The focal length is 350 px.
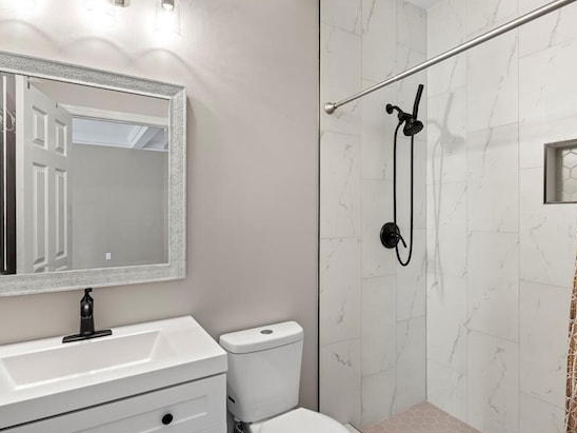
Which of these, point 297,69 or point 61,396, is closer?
point 61,396

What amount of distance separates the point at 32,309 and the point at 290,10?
1.75 meters

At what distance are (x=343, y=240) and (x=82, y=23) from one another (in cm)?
152

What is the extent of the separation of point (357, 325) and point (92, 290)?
4.44 ft

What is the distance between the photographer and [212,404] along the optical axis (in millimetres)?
1152

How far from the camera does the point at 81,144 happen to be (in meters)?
1.37

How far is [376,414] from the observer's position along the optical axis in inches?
81.2

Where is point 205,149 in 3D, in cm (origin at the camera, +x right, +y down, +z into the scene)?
(-37, -30, 158)

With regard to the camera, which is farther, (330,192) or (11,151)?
(330,192)

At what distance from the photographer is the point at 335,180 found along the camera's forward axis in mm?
1914

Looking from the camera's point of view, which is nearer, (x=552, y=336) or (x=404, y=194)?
(x=552, y=336)

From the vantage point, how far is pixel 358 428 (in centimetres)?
199

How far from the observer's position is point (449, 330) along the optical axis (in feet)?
7.07

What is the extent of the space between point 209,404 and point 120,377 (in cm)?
30

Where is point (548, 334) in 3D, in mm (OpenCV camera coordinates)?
(1284, 583, 1657)

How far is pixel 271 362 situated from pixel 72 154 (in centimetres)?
117

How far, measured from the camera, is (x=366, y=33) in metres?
2.02

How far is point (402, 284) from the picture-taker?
7.12ft

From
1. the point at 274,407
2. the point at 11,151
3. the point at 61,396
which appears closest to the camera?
the point at 61,396

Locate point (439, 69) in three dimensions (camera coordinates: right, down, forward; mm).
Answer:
(981, -955, 2196)

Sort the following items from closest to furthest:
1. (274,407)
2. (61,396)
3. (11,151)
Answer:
(61,396) → (11,151) → (274,407)

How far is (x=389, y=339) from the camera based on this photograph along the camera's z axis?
2.11 metres

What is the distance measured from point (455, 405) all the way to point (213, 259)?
176 cm
